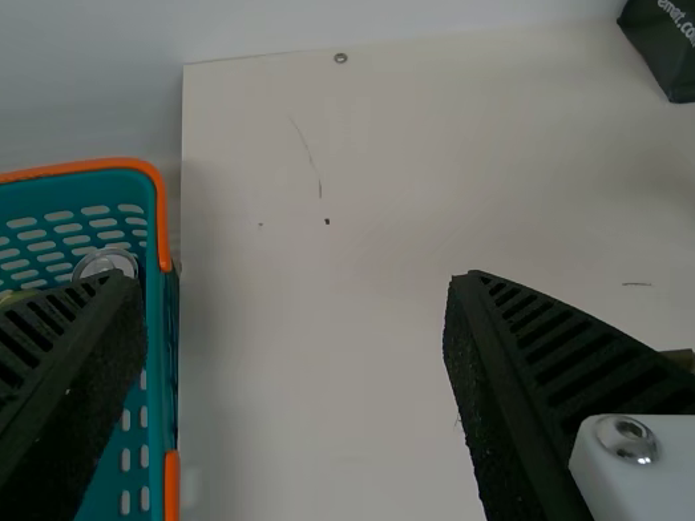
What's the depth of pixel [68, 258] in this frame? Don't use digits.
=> Fifty centimetres
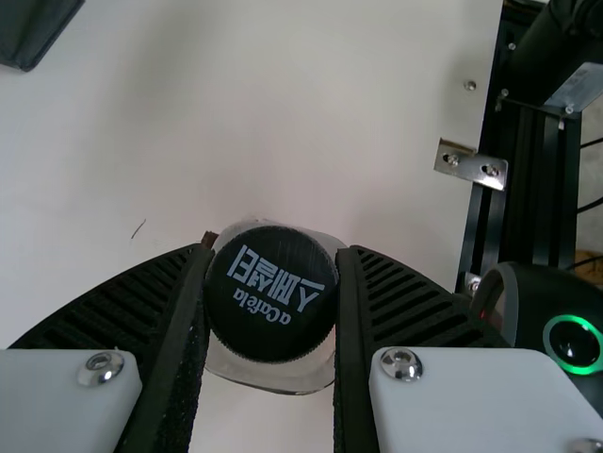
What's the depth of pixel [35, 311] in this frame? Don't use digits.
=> Twenty-nine centimetres
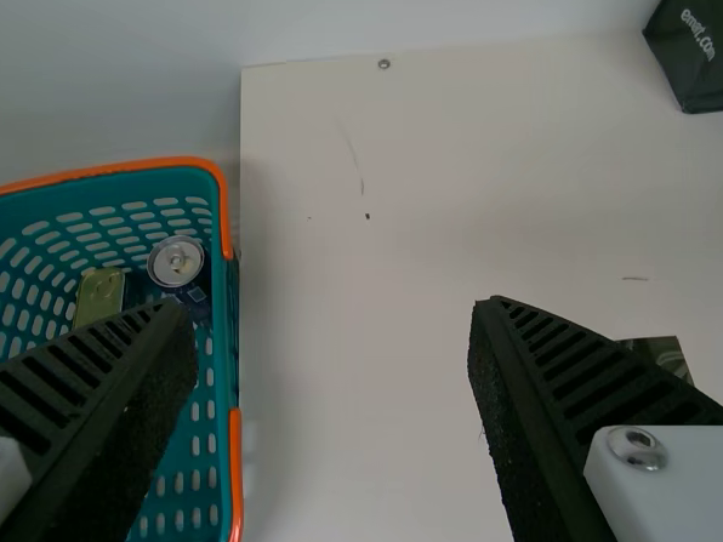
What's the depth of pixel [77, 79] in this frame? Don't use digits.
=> Fifty-five centimetres
